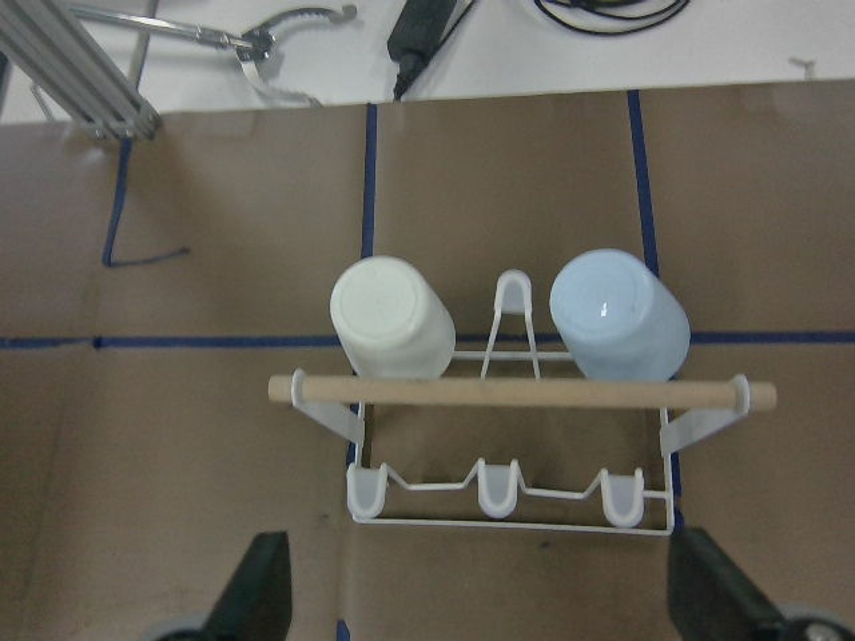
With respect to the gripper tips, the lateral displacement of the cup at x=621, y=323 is 9.0 cm to the right.
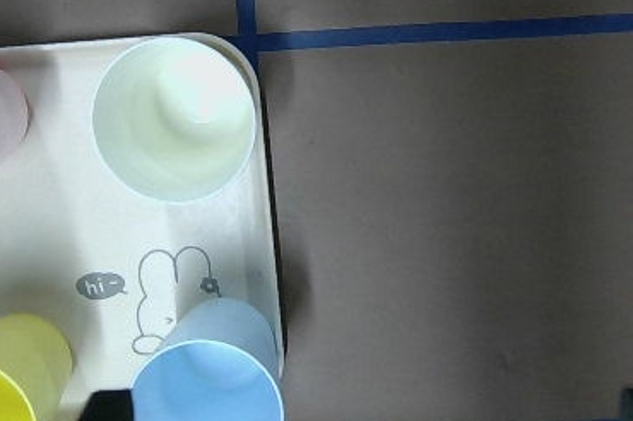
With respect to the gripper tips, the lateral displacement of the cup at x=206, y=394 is 8.1 cm to the left.
